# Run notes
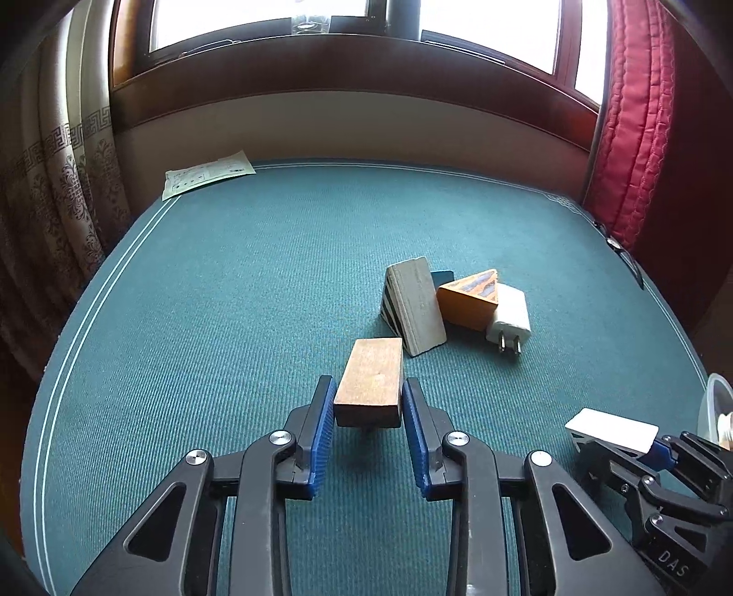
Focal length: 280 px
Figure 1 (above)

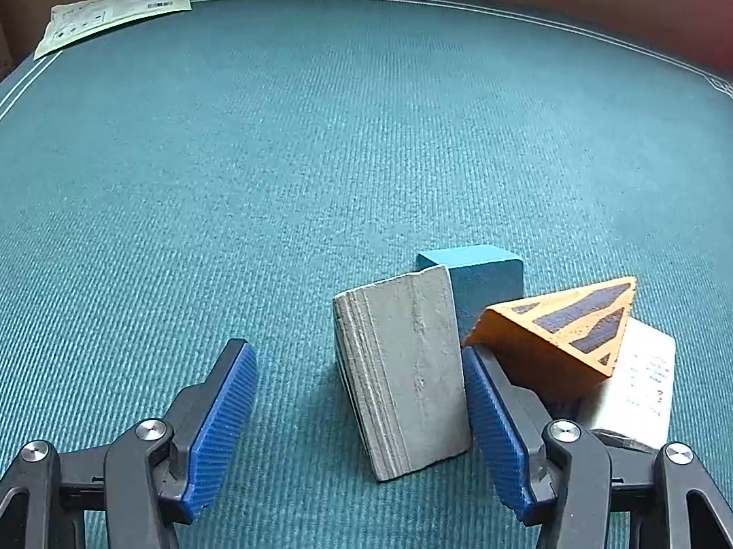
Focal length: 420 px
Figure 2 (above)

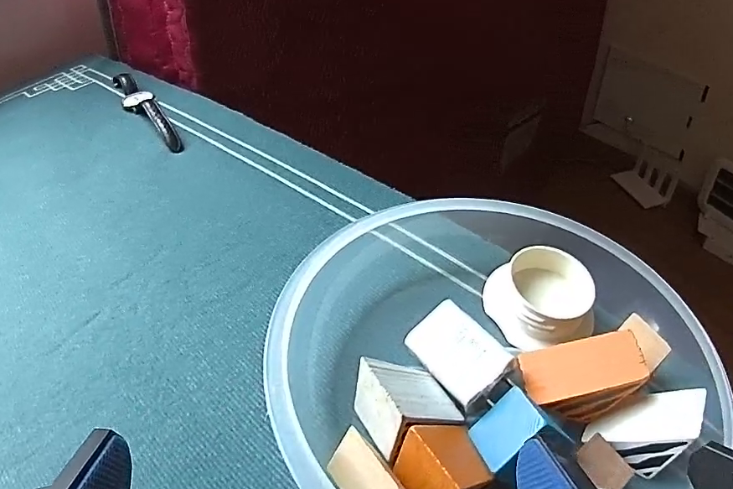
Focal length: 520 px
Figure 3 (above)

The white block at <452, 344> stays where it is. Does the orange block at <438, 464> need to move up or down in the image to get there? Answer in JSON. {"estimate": "up"}
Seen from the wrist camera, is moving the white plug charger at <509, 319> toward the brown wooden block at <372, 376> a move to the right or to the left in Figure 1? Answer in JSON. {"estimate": "left"}
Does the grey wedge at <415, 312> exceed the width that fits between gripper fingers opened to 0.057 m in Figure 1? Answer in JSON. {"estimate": false}
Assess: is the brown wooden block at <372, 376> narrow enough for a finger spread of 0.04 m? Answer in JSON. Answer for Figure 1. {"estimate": true}
